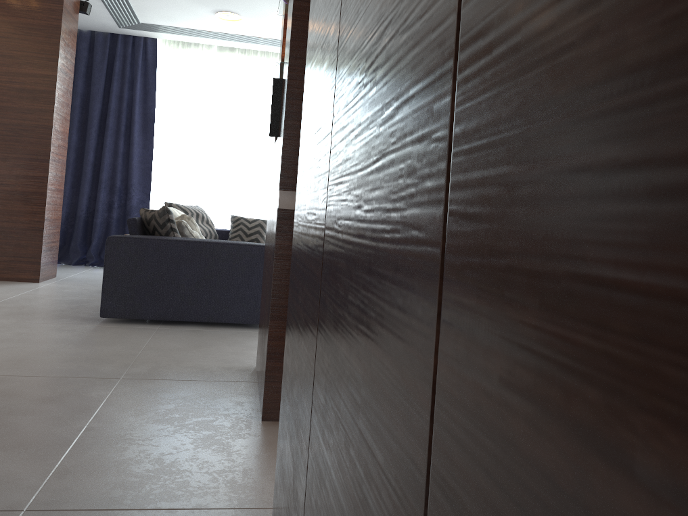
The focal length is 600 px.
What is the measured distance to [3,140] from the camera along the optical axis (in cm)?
477

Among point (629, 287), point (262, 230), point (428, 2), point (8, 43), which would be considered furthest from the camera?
point (262, 230)

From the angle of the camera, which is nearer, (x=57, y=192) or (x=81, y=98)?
(x=57, y=192)

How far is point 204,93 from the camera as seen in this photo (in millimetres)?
6665

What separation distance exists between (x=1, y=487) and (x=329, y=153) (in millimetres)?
1187

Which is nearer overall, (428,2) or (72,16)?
(428,2)

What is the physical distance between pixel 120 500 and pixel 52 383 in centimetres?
101

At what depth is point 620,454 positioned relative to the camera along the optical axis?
0.19m

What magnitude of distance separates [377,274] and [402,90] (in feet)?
0.51

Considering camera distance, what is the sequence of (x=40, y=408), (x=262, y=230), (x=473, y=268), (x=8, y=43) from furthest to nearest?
1. (x=262, y=230)
2. (x=8, y=43)
3. (x=40, y=408)
4. (x=473, y=268)

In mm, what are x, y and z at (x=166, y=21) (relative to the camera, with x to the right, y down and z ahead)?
(-1788, -2367, 5818)

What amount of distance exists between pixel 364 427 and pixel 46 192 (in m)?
5.03

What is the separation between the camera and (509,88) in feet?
0.89

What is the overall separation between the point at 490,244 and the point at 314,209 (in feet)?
2.29

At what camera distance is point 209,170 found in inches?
264

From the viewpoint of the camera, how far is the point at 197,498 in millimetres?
1457

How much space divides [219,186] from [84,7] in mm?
2279

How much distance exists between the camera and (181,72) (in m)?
6.62

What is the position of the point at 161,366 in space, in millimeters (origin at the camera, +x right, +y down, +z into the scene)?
(-778, 461, 2597)

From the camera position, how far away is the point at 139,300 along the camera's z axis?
3.46 metres

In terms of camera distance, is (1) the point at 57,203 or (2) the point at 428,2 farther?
(1) the point at 57,203

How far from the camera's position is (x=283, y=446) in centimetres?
121

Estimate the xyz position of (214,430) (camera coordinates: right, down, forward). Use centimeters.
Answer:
(-40, 53, 190)
